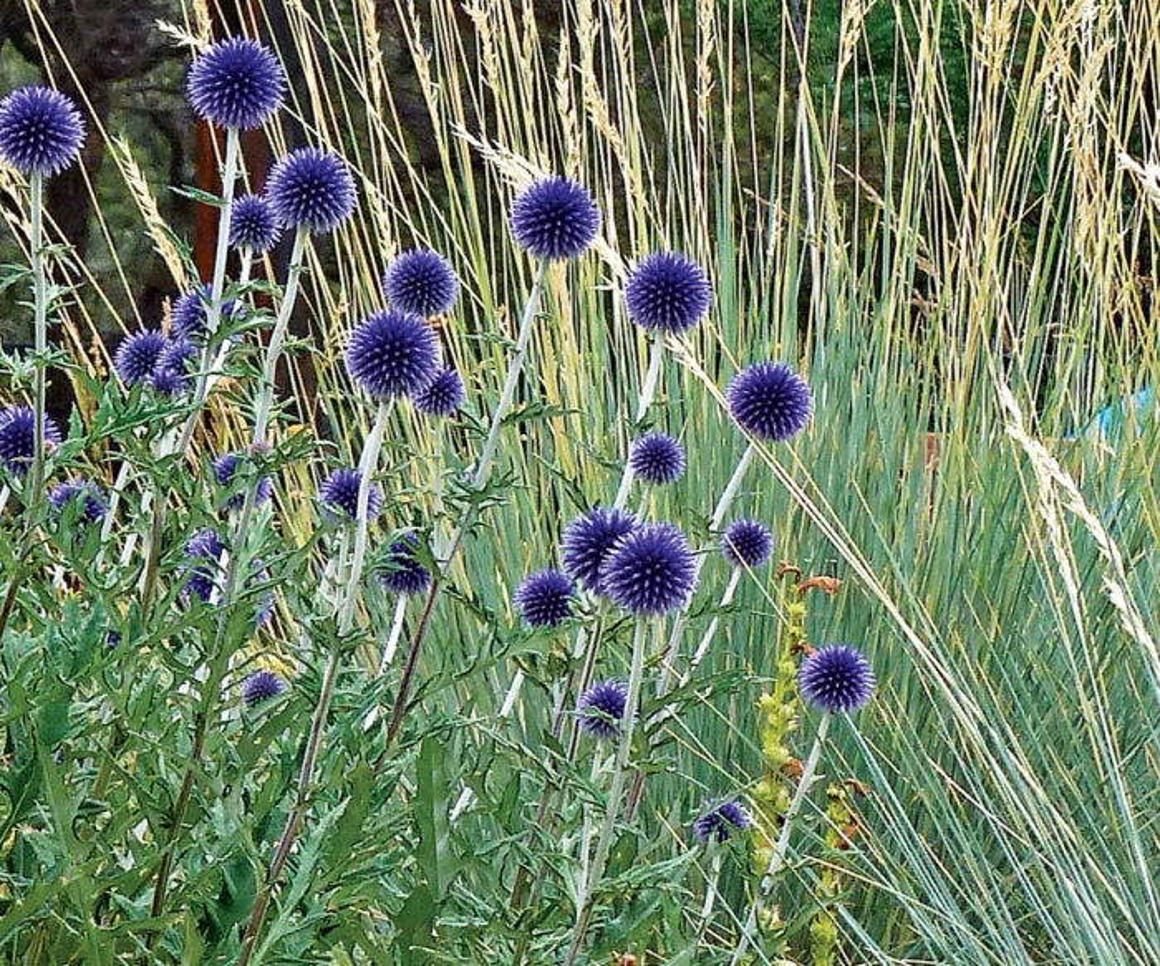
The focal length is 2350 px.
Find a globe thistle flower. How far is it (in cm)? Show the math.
Location: (650, 570)
Endpoints: (605, 595), (690, 547)
Apparent span = sqrt((690 - 605)**2 + (595 - 547)**2) = 98 px
Real span ~ 3.9 cm
Distance = focal length * real span / apparent span = 2350 * 3.9 / 98 = 93.5 cm
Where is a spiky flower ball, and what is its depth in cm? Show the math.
Location: (236, 83)
Endpoints: (188, 88), (285, 78)
Apparent span = sqrt((285 - 188)**2 + (88 - 78)**2) = 98 px
Real span ~ 4.7 cm
Distance = focal length * real span / apparent span = 2350 * 4.7 / 98 = 112.7 cm
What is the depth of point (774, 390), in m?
1.105
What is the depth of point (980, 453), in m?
1.446
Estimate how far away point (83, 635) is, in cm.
94.7
